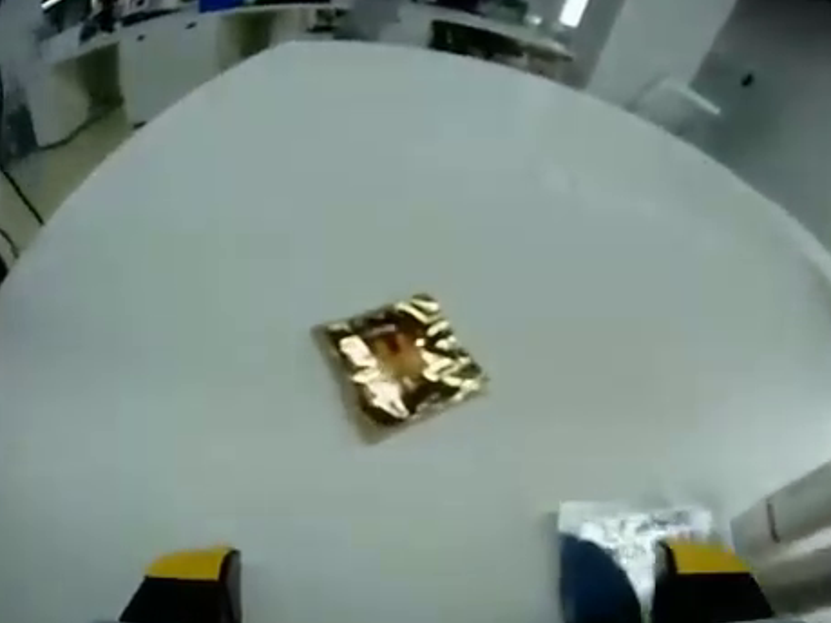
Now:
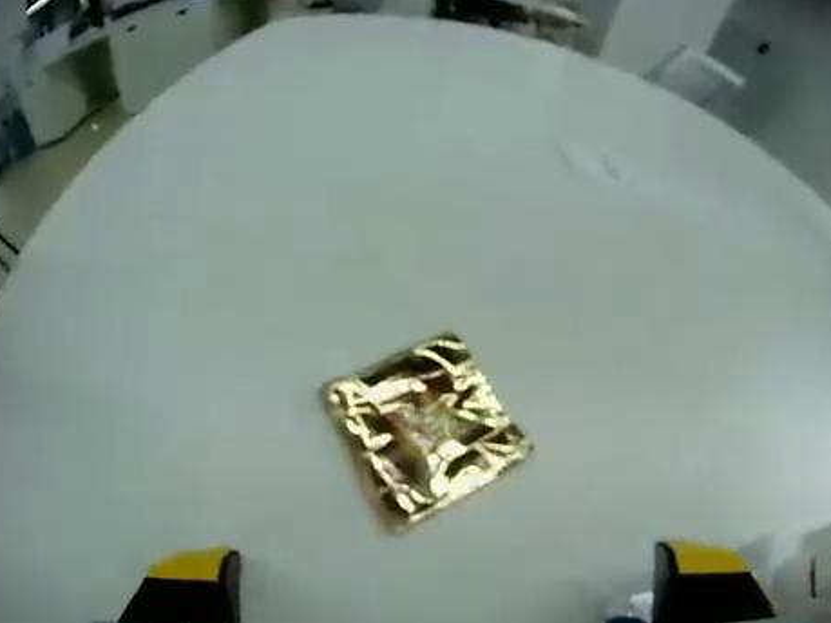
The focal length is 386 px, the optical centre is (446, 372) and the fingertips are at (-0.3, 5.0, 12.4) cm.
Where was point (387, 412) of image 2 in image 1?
[370, 346]
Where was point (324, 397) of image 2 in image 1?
[316, 335]
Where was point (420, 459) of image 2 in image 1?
[396, 383]
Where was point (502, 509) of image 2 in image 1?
[463, 428]
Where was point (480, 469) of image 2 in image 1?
[445, 395]
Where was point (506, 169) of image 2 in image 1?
[483, 180]
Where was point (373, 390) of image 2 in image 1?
[359, 330]
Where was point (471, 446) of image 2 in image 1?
[439, 376]
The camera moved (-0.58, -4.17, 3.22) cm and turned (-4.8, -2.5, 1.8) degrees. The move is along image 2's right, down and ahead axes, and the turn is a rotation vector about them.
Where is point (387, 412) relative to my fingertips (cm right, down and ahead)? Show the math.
In image 1: (370, 346)
Lens distortion: small
With the camera's turn undone = (370, 346) rotated by (4.8, 2.5, -1.8) degrees = (385, 316)
Disparity in y = 316 − 412 = -96 px
Pixels from centre = 316 − 372 = -56 px
Depth = (focal length × move down − pixels from centre × move ahead) / disparity = (386 × (-4.17) − (-56) × 3.22) / (-96) = (-1609.62 − (-180.32)) / (-96) = -1429.3 / (-96) = 14.9 cm
Right of the camera = (x − centre x) × depth / focal length = (387 − 446) × 14.9 / 386 = -2.3 cm
Down from the camera = (y − centre y) × depth / focal length = (412 − 372) × 14.9 / 386 = 1.5 cm
From the fingertips = (right, down, depth) − fingertips = (-2.3, 1.5, 14.9) − (-0.3, 5.0, 12.4) = (-2.0, -3.5, 2.5) cm
Between the fingers? no
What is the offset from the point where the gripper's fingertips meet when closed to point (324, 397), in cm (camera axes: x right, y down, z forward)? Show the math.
In image 1: (316, 335)
Lens distortion: small
With the camera's turn undone = (316, 335) rotated by (4.8, 2.5, -1.8) degrees = (332, 307)
Disparity in y = 307 − 397 = -90 px
Pixels from centre = 307 − 372 = -65 px
Depth = (focal length × move down − pixels from centre × move ahead) / disparity = (386 × (-4.17) − (-65) × 3.22) / (-90) = (-1609.62 − (-209.3)) / (-90) = -1400.32 / (-90) = 15.6 cm
Right of the camera ≈ -5.1 cm
Down from the camera ≈ 1.0 cm
From the fingertips = (right, down, depth) − fingertips = (-5.1, 1.0, 15.6) − (-0.3, 5.0, 12.4) = (-4.8, -4.0, 3.2) cm
Between the fingers? no
